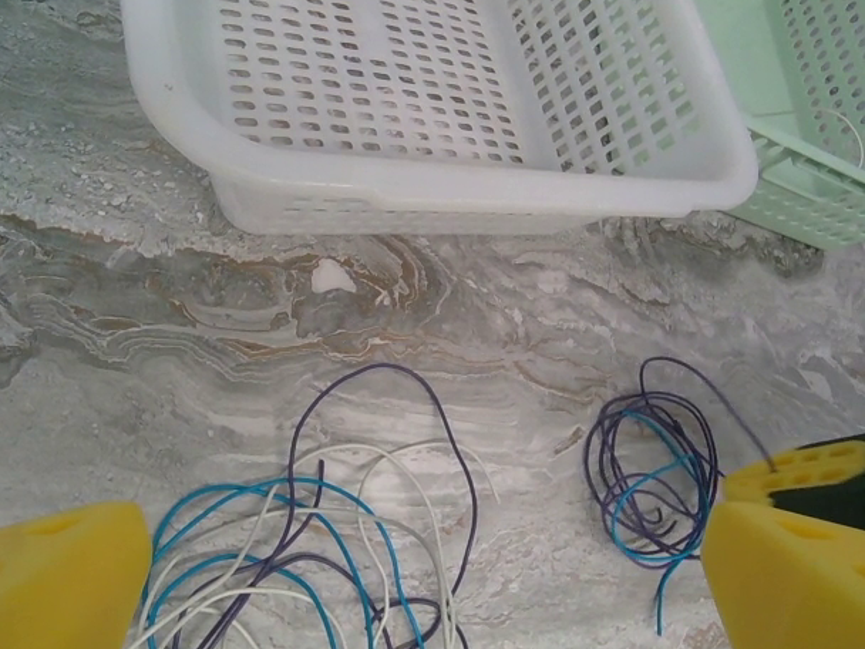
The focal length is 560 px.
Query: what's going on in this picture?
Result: a gripper with yellow fingers is over a marbled surface with tangled purple, blue and white cords near two plastic baskets.
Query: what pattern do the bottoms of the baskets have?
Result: rows of small holes
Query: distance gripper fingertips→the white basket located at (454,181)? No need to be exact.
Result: 116 millimeters
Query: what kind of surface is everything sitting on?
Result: it's all on a grey surface with a swirly, marble-like look and some brown veins.
